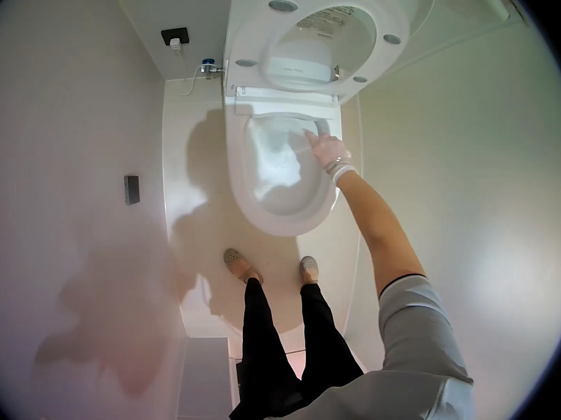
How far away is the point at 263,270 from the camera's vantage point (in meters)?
1.111

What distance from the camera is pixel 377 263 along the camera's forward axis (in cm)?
30.8

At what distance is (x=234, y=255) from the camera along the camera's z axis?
103.1cm

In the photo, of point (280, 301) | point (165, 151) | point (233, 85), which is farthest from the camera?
point (280, 301)

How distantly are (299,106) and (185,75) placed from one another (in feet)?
2.169

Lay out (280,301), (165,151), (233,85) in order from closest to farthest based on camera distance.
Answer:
(233,85)
(165,151)
(280,301)

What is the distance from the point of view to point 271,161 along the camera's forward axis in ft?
2.636

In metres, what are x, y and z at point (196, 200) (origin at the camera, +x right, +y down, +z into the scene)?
(-0.395, -0.045, 0.960)

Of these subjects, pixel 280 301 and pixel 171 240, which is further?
pixel 280 301

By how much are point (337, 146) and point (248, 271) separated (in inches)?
30.16

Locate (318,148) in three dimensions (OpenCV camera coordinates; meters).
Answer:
(0.096, -0.151, 0.519)

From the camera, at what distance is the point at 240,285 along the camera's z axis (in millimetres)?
1064

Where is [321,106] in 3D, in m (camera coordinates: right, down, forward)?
(0.134, -0.321, 0.613)

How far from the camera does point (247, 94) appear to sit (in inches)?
20.89

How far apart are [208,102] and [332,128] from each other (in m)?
0.625

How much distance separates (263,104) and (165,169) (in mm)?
612

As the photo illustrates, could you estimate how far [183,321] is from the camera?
1.067 m

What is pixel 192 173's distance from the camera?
3.073ft

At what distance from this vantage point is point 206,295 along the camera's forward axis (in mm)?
1053

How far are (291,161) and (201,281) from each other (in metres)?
0.758

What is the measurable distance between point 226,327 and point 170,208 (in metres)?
0.763
